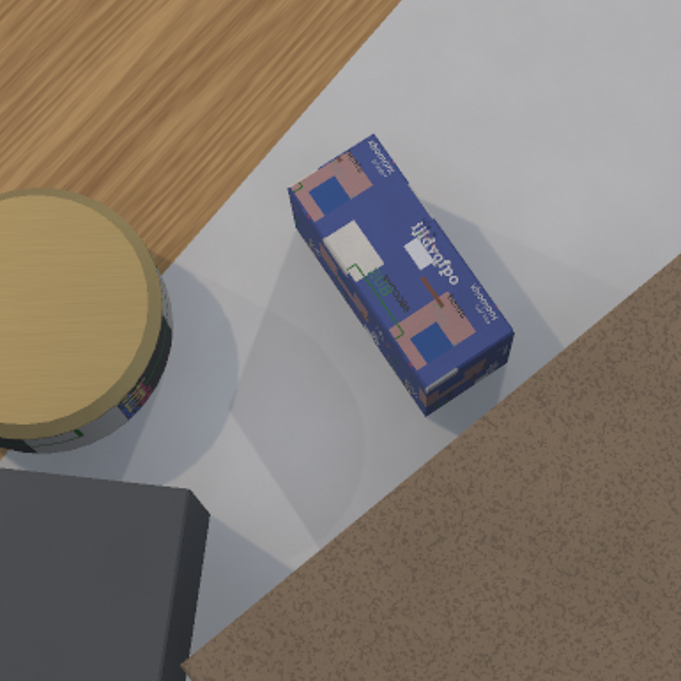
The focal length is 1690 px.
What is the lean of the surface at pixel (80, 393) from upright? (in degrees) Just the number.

90

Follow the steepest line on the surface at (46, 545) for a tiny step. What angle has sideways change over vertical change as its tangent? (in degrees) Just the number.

90

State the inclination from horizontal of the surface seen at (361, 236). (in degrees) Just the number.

0

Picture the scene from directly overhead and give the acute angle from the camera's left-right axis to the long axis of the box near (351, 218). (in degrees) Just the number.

57

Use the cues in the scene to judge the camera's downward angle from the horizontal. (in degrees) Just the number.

76

